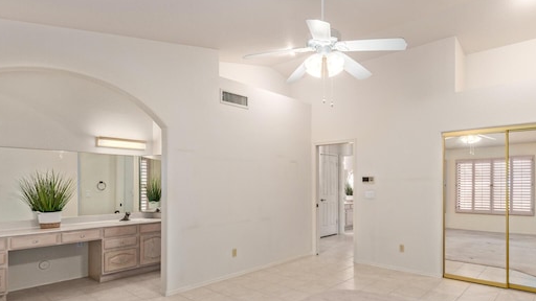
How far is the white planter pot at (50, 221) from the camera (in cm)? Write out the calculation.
Edges: (37, 219), (61, 219)
Real span ≈ 31.5 cm
Span in pixels = 61 - 37 = 24 px
Focal length ≈ 310 px
Depth = focal length × real span / span in pixels = 310 × 31.5 / 24 = 406.9 cm
